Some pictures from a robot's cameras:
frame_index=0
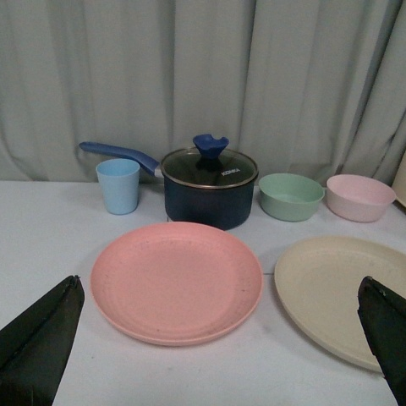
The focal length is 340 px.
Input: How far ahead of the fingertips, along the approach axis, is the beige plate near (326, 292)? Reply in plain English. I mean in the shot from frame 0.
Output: 9.9 in ahead.
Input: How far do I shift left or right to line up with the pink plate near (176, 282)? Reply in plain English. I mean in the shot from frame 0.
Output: Just about 0.7 in to the left.
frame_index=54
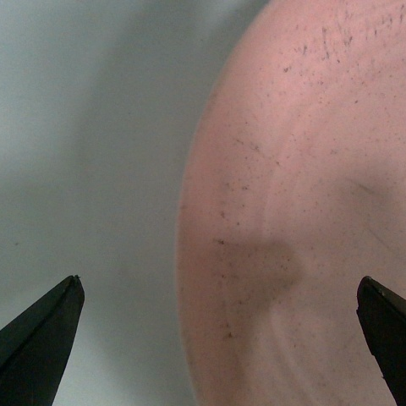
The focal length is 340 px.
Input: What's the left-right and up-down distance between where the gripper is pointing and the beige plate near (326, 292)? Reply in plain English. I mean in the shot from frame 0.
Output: I'd say 7.2 in to the right and 9.8 in down.
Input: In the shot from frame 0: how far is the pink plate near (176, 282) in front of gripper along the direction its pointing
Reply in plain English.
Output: Approx. 10.9 in.
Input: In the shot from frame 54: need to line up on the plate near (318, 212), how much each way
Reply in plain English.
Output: Roughly 1.6 in to the right and 0.2 in up.
